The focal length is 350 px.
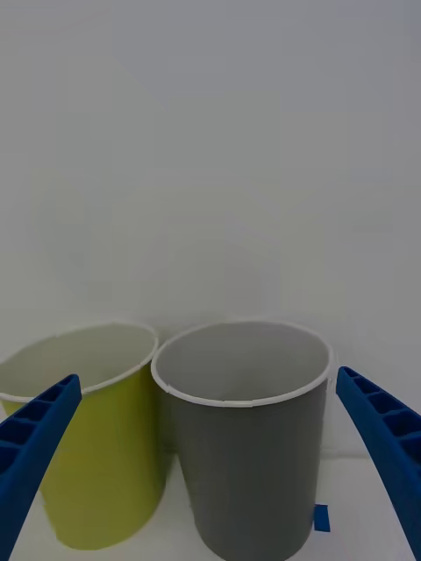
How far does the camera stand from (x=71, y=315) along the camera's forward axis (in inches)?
21.39

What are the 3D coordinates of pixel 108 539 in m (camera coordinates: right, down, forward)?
(-0.122, 0.318, 0.421)

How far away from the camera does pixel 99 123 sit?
1.532 feet

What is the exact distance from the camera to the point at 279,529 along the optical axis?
0.370m

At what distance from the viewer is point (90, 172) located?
48.5cm

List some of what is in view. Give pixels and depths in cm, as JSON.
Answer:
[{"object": "gray bin", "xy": [240, 437], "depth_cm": 32.2}]

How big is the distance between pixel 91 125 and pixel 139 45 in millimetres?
119

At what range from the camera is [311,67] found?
0.414 meters

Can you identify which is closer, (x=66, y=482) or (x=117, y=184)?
(x=66, y=482)

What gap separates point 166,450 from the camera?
566 mm

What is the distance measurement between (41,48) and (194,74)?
20.9 cm

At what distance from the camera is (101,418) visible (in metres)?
0.370

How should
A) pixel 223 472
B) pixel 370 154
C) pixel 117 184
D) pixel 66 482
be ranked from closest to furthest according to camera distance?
pixel 223 472
pixel 66 482
pixel 370 154
pixel 117 184

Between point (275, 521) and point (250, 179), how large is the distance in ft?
1.322

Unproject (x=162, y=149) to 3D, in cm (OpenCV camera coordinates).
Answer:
(-6.0, -18.0, 46.4)

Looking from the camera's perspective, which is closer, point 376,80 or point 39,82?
point 376,80

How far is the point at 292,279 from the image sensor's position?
0.476 meters

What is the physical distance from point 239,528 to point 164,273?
0.325 m
